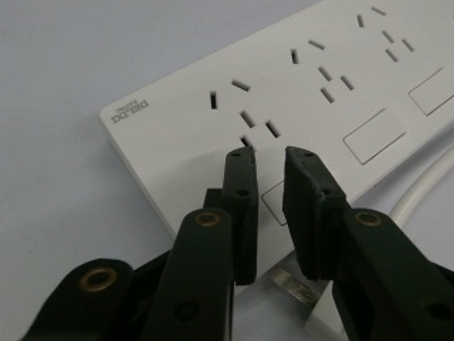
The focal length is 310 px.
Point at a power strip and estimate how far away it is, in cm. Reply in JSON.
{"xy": [346, 83], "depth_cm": 14.1}
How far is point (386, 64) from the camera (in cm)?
14.8
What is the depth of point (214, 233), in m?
0.07
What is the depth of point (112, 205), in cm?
13.2
